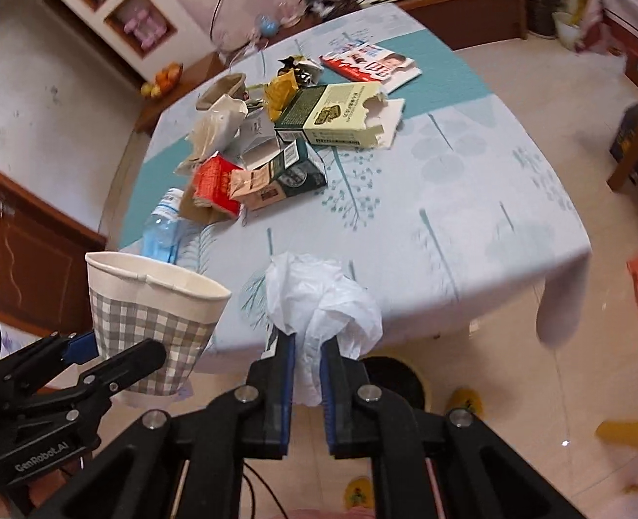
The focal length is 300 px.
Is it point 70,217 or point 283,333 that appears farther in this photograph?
point 70,217

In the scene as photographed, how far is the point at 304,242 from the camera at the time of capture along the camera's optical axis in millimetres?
313

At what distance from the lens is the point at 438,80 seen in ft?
1.087

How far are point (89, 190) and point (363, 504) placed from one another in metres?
2.643

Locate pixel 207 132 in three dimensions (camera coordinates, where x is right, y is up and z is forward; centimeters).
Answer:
(-15.4, 17.7, 37.1)

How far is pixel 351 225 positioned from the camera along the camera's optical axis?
0.978 ft

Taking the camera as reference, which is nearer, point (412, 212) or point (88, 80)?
point (412, 212)

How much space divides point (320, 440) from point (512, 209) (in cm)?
86.0

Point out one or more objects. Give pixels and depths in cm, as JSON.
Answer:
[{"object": "leaf-print tablecloth", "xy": [475, 223], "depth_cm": 24.6}, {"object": "crumpled white plastic bag", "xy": [320, 306], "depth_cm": 10.7}]

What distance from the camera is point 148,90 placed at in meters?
1.203

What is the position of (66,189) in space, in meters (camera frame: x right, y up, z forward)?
(-1.910, 0.529, 1.632)

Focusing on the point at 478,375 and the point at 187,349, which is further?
the point at 478,375

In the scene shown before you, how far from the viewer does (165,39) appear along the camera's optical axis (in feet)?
3.822

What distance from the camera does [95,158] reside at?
1.948m

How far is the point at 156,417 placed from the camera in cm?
6.4

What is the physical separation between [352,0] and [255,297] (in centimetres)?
163.2

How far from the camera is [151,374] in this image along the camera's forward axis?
141 millimetres

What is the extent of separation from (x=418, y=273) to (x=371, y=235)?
0.059m
